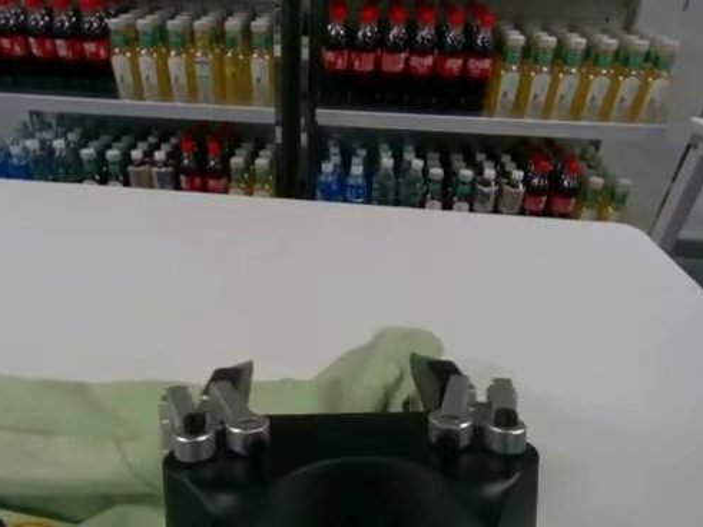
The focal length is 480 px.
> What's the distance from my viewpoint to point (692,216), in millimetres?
2094 mm.
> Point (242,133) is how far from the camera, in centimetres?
143.3 cm.
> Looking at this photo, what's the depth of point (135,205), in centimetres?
52.7 cm.
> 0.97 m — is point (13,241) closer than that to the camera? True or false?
True.
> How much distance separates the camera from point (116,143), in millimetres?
1366 mm.
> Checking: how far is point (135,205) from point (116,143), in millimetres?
995 mm.
